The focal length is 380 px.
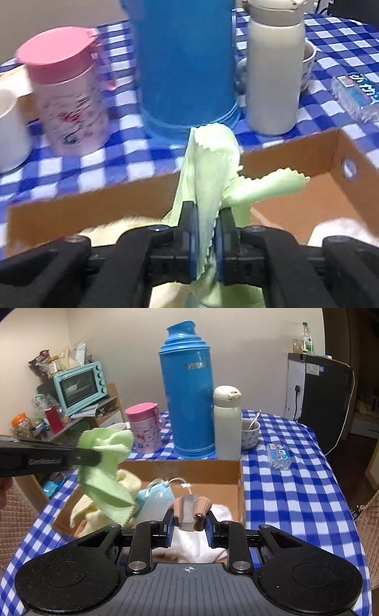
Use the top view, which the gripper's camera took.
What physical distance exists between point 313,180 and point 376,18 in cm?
71.5

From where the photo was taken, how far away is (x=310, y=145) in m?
0.37

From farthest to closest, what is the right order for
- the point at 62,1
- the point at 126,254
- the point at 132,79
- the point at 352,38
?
the point at 62,1
the point at 352,38
the point at 132,79
the point at 126,254

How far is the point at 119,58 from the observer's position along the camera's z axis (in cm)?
64.2

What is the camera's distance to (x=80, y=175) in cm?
43.2

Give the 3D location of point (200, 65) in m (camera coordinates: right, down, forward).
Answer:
(0.012, -0.096, 0.412)

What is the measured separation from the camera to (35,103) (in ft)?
1.39

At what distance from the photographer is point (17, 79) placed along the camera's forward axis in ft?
1.66

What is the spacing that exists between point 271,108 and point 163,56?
144mm

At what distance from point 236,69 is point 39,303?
0.42 metres

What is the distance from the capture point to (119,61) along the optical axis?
0.63 m

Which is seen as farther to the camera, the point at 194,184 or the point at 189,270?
the point at 194,184

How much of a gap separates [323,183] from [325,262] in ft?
1.09

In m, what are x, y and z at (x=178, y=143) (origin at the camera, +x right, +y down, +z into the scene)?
(-0.014, -0.013, 0.468)

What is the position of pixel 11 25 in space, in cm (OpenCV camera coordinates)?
(-55.7, -38.2, 104.4)

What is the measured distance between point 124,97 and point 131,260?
47.9 centimetres

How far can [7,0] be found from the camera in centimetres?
98.9

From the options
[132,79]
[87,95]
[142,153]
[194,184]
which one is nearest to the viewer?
[194,184]

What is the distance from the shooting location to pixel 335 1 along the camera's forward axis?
849 mm

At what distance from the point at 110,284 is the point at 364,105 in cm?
46.5

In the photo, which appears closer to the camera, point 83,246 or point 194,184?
point 83,246

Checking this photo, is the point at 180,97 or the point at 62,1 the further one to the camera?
the point at 62,1

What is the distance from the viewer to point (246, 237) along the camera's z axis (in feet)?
0.35
